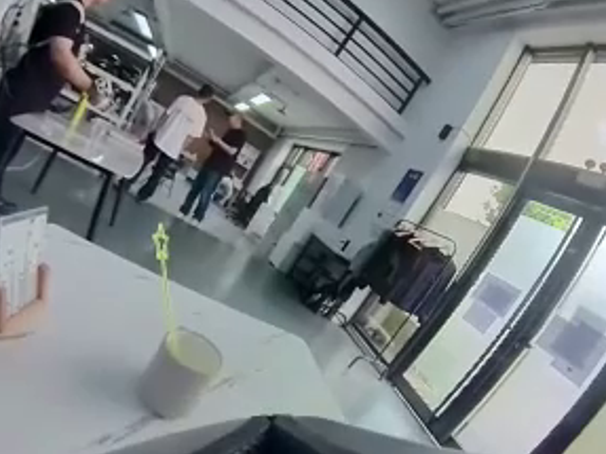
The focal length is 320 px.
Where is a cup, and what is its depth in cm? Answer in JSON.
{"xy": [186, 364], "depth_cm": 36.2}
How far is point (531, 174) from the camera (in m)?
2.55
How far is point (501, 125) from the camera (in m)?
3.14
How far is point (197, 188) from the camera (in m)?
4.04
